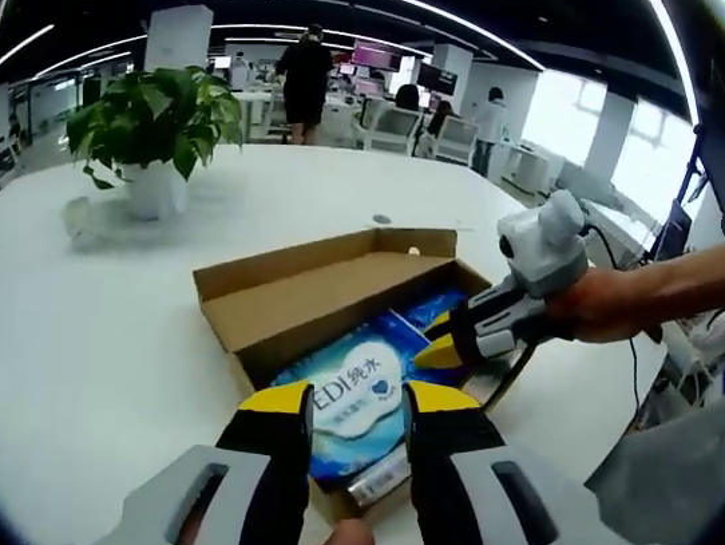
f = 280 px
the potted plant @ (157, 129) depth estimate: 315 mm
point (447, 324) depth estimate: 276 mm
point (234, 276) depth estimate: 325 mm
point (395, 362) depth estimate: 265 mm
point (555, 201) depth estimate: 174 mm
